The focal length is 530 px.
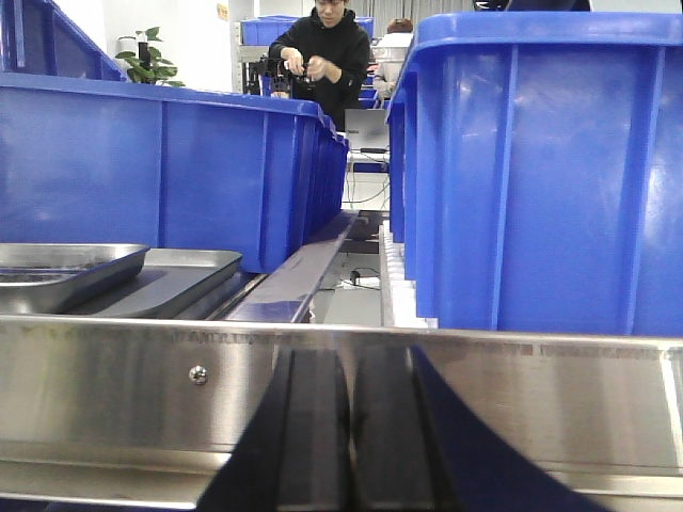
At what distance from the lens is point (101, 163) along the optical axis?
1.735 ft

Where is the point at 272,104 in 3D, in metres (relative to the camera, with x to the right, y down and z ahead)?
(-0.063, -0.127, 0.497)

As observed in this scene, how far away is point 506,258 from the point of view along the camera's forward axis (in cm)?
26.4

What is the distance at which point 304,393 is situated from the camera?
94mm

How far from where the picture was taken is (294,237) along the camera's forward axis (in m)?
0.55

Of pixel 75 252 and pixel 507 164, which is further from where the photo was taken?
pixel 75 252

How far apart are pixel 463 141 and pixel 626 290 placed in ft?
0.37

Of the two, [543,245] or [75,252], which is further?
[75,252]

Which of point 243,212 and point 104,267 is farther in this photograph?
point 243,212

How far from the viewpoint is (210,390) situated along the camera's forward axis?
26.4cm

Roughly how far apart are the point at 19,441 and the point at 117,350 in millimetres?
68

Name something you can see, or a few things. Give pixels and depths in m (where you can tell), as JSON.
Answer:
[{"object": "blue bin", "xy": [171, 170], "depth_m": 0.529}, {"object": "person", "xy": [327, 59]}]

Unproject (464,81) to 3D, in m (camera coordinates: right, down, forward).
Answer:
(0.058, -0.074, 0.248)

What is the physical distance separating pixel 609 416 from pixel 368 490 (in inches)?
8.82

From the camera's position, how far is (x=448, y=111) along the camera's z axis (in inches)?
10.00

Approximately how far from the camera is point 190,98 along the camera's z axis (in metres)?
0.51

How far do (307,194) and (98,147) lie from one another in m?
0.21

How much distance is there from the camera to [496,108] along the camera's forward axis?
25.1 cm
